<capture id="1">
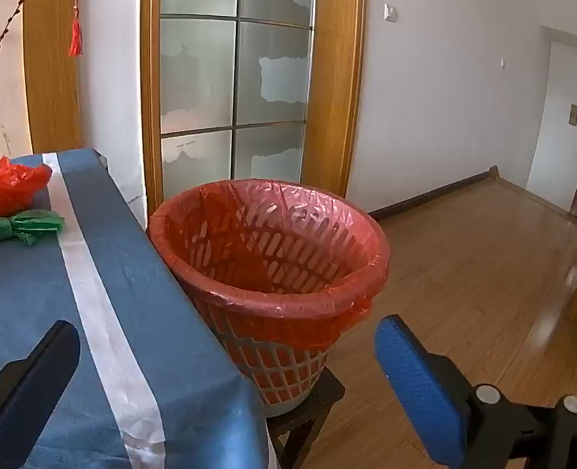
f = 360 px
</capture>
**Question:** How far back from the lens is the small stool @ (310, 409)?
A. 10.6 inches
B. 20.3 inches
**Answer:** B. 20.3 inches

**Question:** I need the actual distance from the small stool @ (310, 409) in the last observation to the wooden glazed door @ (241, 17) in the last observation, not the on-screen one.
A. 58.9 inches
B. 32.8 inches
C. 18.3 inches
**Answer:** A. 58.9 inches

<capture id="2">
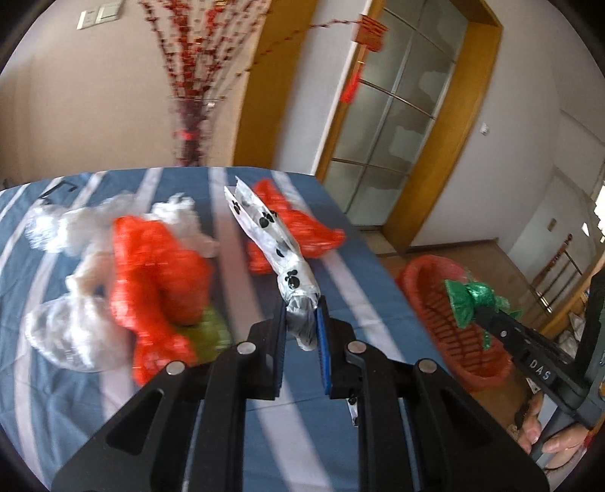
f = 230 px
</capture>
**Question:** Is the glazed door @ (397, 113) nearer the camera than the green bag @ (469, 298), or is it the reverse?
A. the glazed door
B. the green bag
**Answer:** B. the green bag

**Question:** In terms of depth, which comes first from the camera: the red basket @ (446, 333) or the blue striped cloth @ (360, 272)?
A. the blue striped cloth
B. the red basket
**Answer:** A. the blue striped cloth

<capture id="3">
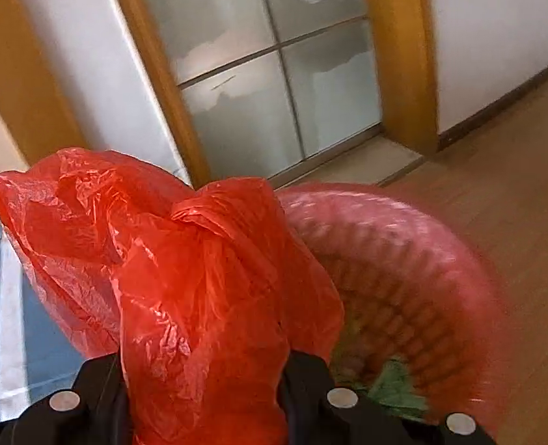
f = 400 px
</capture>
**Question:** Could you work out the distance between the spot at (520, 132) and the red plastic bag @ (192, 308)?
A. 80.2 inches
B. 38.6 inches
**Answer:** A. 80.2 inches

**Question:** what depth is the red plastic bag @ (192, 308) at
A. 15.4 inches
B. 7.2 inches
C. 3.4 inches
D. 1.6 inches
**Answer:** C. 3.4 inches

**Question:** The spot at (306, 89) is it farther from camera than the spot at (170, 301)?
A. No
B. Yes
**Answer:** B. Yes

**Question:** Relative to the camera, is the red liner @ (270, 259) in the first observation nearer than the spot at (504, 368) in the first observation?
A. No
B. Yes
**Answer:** B. Yes

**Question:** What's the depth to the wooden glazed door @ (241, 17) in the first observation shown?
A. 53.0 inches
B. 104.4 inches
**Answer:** A. 53.0 inches

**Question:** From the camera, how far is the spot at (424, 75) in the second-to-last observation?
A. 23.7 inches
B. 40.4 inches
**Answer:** B. 40.4 inches

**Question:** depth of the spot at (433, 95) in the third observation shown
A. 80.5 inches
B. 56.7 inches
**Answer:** B. 56.7 inches

